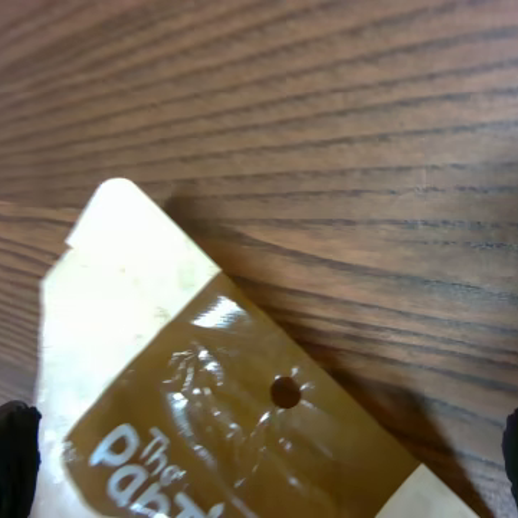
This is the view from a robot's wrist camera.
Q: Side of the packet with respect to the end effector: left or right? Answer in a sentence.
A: The packet lies to the gripper's left.
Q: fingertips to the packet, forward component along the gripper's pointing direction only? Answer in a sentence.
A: The remaining forward travel before the fingers are even with the packet is 1.3 cm.
